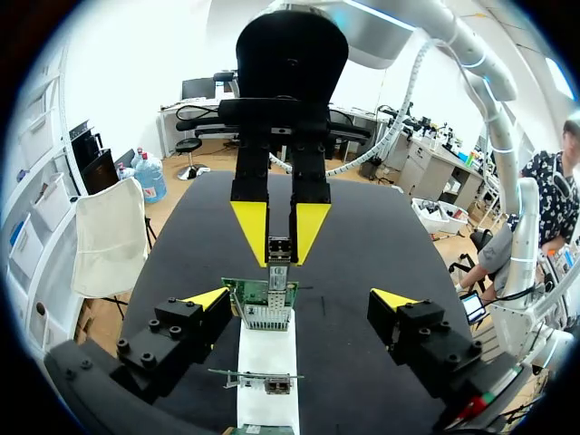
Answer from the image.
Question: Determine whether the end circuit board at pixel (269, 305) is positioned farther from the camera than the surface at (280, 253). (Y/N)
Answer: Y

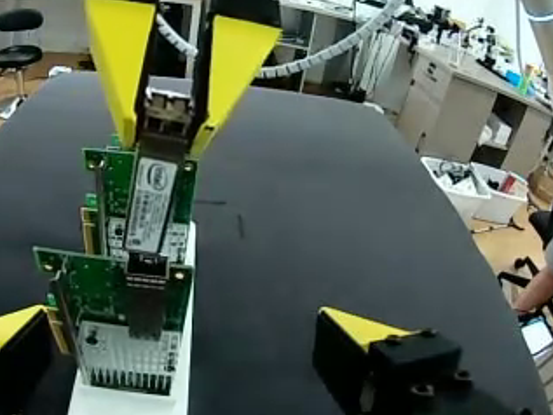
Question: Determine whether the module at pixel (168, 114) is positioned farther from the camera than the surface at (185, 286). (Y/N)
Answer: N

